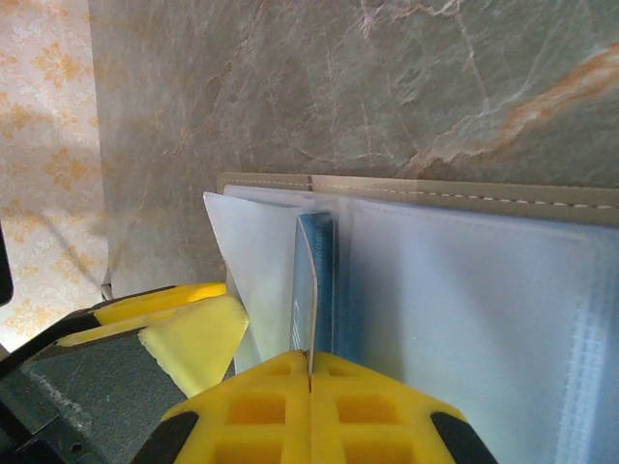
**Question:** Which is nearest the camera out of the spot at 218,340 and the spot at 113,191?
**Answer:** spot at 218,340

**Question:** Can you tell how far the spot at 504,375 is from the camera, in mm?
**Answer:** 73

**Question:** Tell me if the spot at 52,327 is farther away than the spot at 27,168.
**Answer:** Nope.

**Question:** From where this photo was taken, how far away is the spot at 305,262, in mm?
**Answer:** 114

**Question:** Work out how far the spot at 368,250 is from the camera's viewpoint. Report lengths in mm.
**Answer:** 102

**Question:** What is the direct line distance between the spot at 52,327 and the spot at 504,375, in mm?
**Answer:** 173

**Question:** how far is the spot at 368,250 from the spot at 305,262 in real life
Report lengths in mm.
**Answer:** 22

